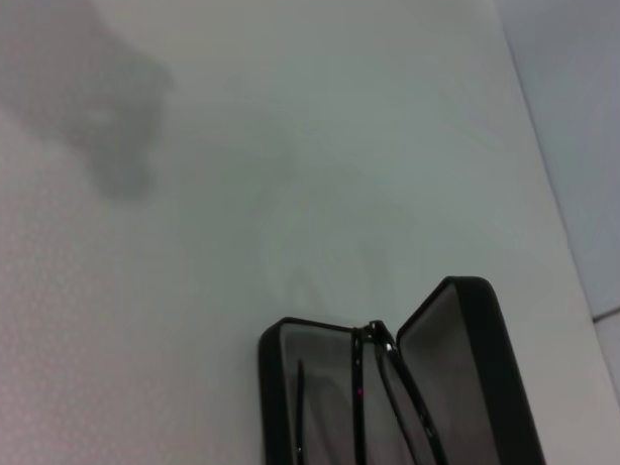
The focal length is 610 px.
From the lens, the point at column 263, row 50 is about 32 cm away.
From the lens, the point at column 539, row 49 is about 49 cm away.
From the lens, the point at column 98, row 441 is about 20 cm away.
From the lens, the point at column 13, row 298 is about 20 cm away.
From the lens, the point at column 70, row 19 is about 26 cm away.
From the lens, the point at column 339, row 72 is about 35 cm away.
